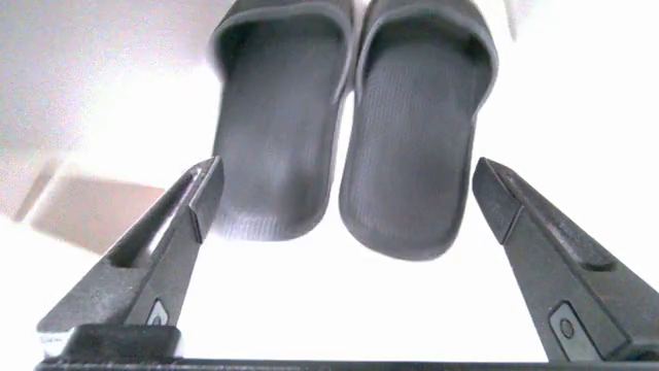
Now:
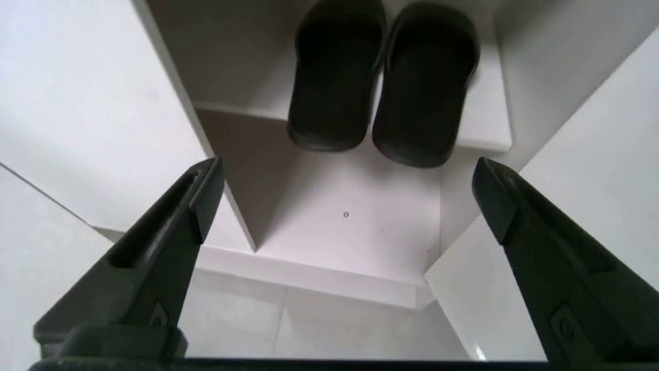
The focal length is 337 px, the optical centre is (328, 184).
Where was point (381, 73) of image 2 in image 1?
[350, 95]
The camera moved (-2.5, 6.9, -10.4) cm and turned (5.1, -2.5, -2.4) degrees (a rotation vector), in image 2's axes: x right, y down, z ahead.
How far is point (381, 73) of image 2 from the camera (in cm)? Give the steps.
In image 1: (350, 95)
Lens distortion: small
Corrected for the turn = (350, 95) rotated by (-5.1, 2.5, 2.4) degrees = (367, 127)
Shift in y = 127 − 73 = 54 px
Pixels from centre = 127 − 184 = -57 px
Depth = (focal length × move down − pixels from centre × move ahead) ÷ shift = (337 × 6.9 − (-57) × (-10.4)) ÷ 54 = (2325.3 − 592.8) ÷ 54 = 1732.5 ÷ 54 = 32.1 cm
